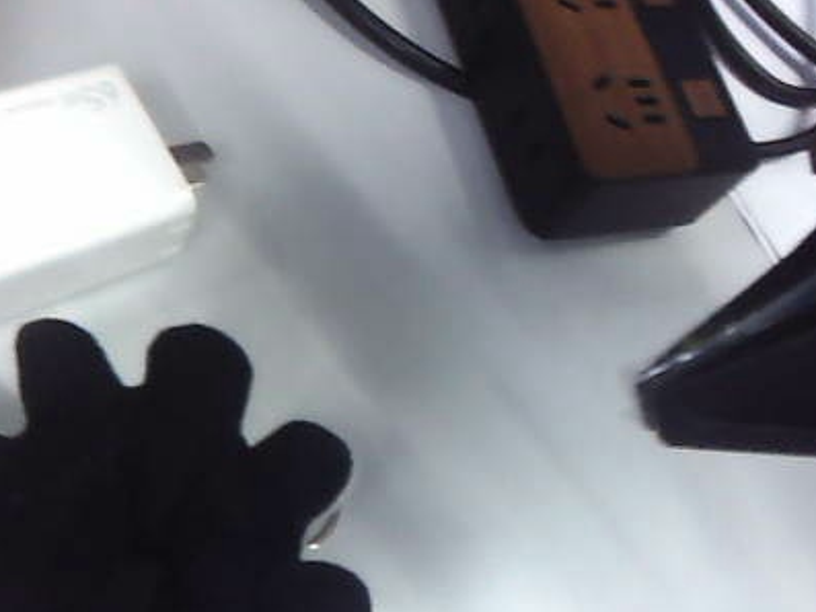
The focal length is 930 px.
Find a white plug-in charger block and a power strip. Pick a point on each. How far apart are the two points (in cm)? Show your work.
White plug-in charger block: at (46, 189), depth ≈ 20.9 cm
Power strip: at (611, 122), depth ≈ 27.1 cm
Offset in the image plane ≈ 14.6 cm
Depth offset = 27.1 − 20.9 = 6.2 cm
Distance = √(offset in the image plane² + depth offset²) = √(14.6² + 6.2²) = 15.9 cm
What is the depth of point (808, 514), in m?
0.298
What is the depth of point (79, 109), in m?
0.218
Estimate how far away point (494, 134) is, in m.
0.294
